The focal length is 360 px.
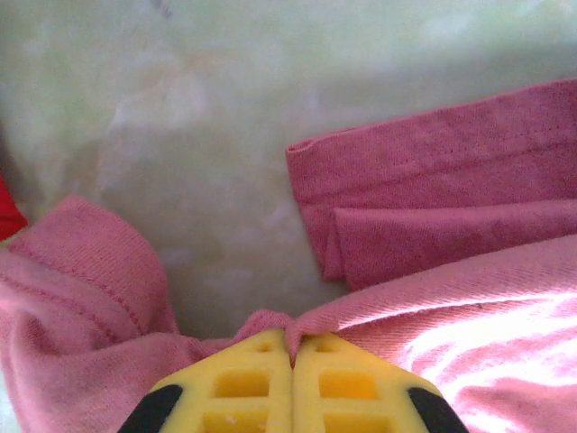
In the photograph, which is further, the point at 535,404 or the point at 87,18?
the point at 535,404

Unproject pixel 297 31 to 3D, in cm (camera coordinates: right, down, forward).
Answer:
(0.3, -5.6, 10.6)

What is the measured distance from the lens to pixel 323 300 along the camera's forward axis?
0.140 metres

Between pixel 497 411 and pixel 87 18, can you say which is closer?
pixel 87 18

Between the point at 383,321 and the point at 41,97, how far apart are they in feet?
0.431

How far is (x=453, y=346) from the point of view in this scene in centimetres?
12.0

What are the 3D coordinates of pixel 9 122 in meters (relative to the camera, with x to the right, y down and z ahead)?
(-0.095, -0.032, 0.120)

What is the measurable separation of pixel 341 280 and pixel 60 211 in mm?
99

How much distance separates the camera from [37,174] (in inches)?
4.96

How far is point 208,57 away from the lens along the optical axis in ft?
0.360

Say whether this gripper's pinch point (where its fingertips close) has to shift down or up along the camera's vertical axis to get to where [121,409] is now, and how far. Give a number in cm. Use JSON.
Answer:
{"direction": "down", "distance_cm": 2.3}

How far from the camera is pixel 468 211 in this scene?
0.115m

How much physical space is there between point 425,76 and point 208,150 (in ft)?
0.242

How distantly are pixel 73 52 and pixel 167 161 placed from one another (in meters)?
0.043

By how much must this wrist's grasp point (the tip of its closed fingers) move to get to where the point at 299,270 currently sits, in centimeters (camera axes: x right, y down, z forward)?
(0.3, -0.9, 4.1)

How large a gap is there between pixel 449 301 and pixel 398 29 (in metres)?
0.079

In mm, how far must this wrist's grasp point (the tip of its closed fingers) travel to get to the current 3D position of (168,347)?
42

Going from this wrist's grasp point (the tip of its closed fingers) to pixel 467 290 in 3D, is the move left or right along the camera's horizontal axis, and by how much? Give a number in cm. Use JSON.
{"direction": "right", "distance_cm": 4.3}

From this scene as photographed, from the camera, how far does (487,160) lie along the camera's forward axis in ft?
0.374

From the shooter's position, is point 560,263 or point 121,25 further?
point 121,25

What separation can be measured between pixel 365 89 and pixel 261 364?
0.086 meters

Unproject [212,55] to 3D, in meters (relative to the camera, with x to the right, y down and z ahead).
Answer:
(-0.024, -0.050, 0.109)

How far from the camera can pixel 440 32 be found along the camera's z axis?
4.12 inches

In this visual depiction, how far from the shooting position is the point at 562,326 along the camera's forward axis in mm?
114

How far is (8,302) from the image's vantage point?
98 mm

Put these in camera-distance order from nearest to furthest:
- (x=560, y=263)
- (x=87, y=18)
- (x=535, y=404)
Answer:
(x=560, y=263) < (x=87, y=18) < (x=535, y=404)

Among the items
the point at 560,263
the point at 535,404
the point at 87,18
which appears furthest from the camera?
the point at 535,404
